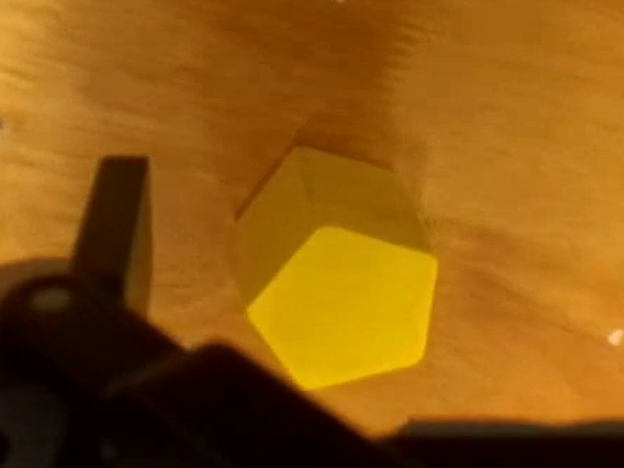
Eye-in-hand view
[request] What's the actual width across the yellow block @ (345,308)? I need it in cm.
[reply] A gripper closing on the yellow block @ (345,308) needs an opening of about 4.0 centimetres.
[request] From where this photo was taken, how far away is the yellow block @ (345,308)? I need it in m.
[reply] The camera sees the yellow block @ (345,308) at a depth of 0.202 metres.
